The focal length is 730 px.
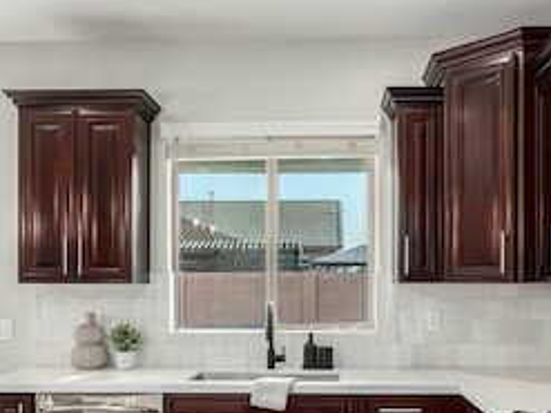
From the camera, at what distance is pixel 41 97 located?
3.92 metres

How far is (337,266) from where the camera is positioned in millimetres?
4134

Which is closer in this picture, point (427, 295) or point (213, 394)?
point (213, 394)

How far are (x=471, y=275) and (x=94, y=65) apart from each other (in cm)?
241

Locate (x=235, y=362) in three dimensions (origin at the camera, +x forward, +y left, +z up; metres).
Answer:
(4.03, 0.22, -0.88)

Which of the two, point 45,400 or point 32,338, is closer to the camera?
point 45,400

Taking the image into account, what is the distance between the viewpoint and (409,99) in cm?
376

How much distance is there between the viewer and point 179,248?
13.9 feet

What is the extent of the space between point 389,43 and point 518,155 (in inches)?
44.2

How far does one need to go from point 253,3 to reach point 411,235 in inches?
54.3

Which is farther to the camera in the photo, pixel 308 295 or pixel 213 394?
pixel 308 295

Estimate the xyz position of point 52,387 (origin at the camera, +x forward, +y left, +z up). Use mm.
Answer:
(3457, 1058, -869)

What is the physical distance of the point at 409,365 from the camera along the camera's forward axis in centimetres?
395

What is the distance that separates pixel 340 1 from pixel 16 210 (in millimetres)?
2119

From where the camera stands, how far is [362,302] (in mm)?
4084

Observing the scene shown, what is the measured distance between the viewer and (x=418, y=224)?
3713 millimetres

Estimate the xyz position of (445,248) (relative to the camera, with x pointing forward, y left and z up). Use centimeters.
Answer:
(361, -86, -22)

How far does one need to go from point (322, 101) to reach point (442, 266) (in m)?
1.18

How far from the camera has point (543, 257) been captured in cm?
328

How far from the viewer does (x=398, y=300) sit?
4.01 metres

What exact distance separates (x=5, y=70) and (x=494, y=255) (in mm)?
2896
